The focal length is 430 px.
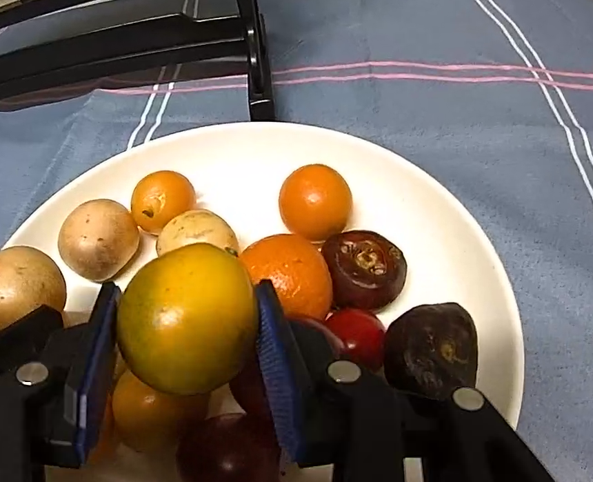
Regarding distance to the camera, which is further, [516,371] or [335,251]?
[335,251]

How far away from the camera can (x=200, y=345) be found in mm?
96

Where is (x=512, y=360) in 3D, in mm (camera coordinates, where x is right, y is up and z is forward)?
(89, -49, 150)

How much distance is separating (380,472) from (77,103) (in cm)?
35.9

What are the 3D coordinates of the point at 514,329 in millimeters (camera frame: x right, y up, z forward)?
(92, -38, 156)

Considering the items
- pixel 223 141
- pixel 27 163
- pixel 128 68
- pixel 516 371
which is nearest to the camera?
pixel 516 371

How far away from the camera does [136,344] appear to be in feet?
0.319

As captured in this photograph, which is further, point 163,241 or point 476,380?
point 163,241

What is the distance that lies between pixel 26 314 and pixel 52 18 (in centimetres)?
48.9

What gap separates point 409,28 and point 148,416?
339 millimetres

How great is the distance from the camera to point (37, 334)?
4.88 inches

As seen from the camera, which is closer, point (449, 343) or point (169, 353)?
point (169, 353)

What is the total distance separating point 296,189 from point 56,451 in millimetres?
162

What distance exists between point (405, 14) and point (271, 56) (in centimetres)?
13.4

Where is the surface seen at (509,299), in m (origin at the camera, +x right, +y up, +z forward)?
(0.092, -0.027, 0.164)

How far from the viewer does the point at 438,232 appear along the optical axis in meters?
0.199

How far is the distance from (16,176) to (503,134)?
0.344m

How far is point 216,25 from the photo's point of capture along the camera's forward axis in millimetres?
280

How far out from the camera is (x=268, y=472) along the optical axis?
129 mm

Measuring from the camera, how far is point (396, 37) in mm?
316

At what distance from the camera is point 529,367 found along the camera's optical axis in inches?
6.76

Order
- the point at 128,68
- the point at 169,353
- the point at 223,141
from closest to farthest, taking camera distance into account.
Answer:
the point at 169,353
the point at 223,141
the point at 128,68

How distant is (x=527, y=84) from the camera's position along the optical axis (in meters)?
0.269
